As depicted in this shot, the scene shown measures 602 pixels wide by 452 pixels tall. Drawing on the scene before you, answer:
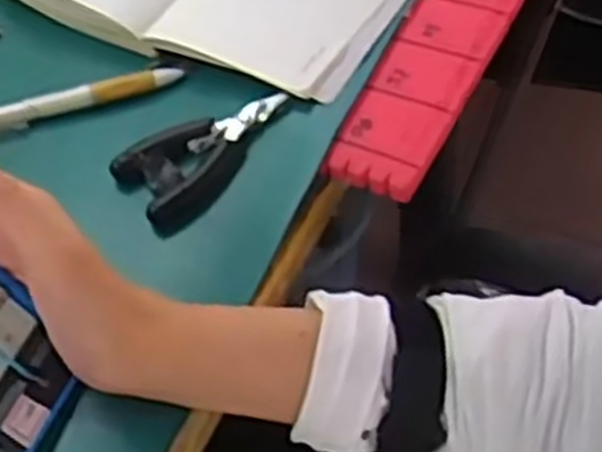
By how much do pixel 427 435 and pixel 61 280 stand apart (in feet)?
0.545

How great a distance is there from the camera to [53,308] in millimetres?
382

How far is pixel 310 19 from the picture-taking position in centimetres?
55.3

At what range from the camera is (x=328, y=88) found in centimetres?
51.4

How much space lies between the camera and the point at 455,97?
508 millimetres

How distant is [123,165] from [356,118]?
0.411 ft

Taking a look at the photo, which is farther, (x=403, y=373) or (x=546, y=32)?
(x=546, y=32)

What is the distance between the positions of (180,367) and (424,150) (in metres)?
0.173

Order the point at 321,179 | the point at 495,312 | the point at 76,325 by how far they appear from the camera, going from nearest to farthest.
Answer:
the point at 76,325 < the point at 495,312 < the point at 321,179

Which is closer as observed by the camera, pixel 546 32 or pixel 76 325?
pixel 76 325

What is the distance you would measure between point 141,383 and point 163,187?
0.417 feet

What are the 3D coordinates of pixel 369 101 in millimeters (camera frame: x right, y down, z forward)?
(37, -67, 514)

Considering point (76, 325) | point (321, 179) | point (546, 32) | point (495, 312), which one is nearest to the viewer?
point (76, 325)

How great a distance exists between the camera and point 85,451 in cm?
54.0

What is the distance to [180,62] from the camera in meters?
0.550

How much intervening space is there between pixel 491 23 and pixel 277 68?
0.409 feet

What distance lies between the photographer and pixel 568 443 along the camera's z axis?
0.403 meters

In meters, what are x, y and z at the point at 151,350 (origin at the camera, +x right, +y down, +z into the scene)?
(-0.061, 0.050, 0.394)

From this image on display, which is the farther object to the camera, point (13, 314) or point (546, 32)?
point (546, 32)

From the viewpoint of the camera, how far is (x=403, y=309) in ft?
1.410

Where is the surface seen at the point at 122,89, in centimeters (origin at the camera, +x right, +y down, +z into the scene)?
(-10.2, -7.8, 54.4)

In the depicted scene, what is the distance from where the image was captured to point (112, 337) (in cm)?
38.6

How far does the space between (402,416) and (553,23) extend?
2.083 ft
